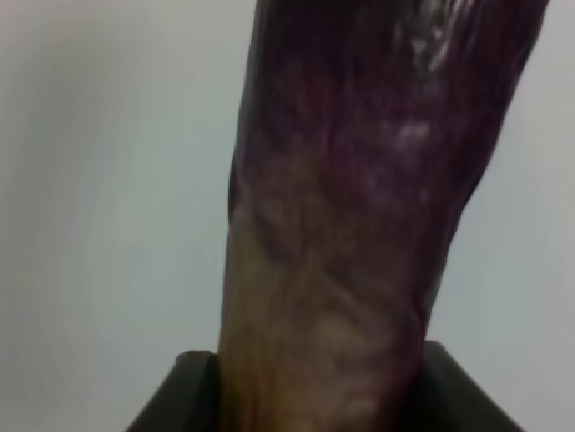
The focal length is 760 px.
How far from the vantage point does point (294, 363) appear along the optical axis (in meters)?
0.093

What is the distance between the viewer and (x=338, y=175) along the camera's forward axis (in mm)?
88

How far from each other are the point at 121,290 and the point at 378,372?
207 millimetres

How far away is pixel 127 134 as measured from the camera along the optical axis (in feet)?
0.957

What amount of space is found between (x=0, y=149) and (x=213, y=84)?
8.5 centimetres

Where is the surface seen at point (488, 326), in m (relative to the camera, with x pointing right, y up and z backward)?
(0.073, -0.040, -0.275)

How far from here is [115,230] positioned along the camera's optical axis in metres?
0.289

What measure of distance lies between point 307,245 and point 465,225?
0.656 ft

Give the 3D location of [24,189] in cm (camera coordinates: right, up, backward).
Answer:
(-10.0, 1.0, -29.2)

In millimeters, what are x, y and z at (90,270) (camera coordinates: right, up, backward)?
(-74, -21, -288)

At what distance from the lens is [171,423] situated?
0.093 meters

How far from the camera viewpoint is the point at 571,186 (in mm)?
278

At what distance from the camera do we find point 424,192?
0.292ft

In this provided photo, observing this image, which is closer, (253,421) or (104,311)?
(253,421)

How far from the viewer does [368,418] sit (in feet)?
0.309

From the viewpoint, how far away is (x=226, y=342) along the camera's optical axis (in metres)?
0.102

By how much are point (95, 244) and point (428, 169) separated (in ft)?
0.723

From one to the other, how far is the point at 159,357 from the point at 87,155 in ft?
0.267

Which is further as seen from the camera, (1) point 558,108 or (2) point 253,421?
(1) point 558,108

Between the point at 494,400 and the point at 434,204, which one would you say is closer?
the point at 434,204

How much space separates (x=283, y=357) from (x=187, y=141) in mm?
205
